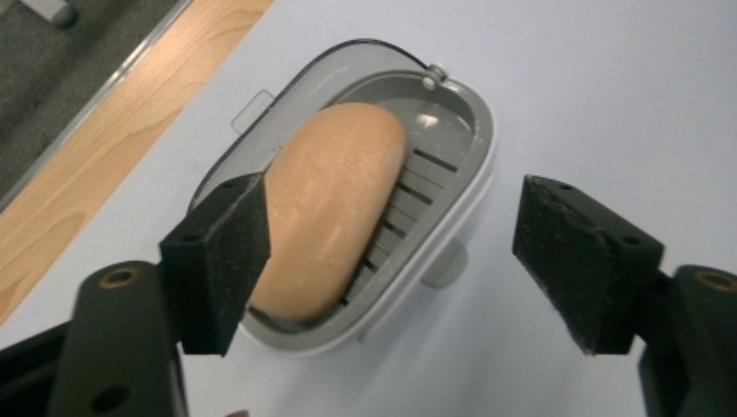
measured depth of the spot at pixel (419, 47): 21.9 cm
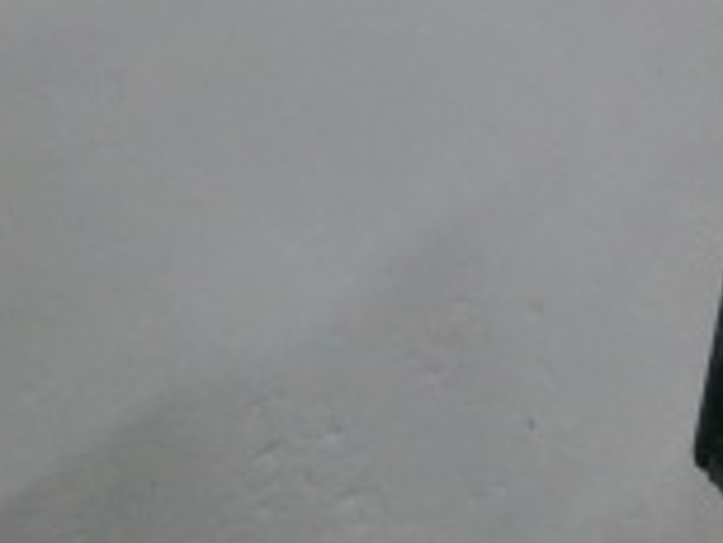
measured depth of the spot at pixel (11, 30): 15.9 cm
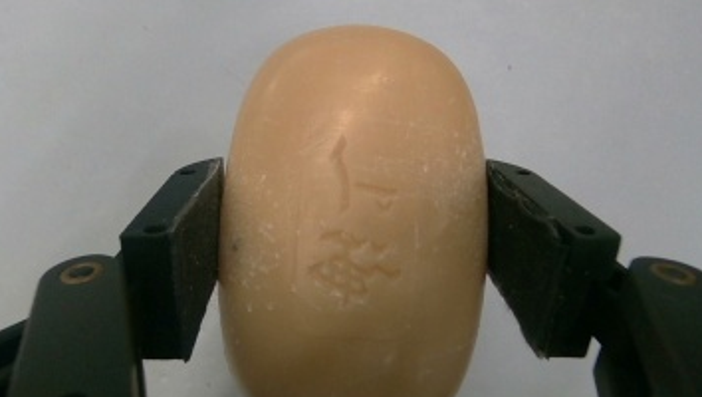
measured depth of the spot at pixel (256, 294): 8.5 cm
